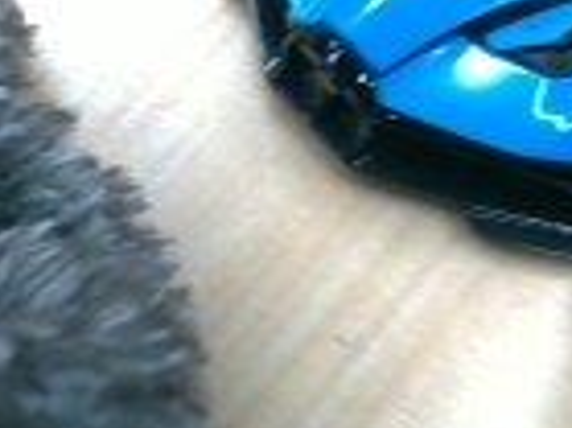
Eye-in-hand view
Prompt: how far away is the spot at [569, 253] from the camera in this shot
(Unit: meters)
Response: approx. 0.103 m

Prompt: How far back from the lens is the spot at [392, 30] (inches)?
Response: approx. 4.0 in

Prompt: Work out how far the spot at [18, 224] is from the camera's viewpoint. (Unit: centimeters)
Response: approx. 9.1 cm

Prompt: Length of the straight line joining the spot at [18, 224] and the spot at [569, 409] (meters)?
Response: approx. 0.062 m

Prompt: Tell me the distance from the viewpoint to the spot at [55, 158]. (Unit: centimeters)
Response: approx. 9.4 cm

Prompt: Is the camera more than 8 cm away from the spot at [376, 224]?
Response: yes

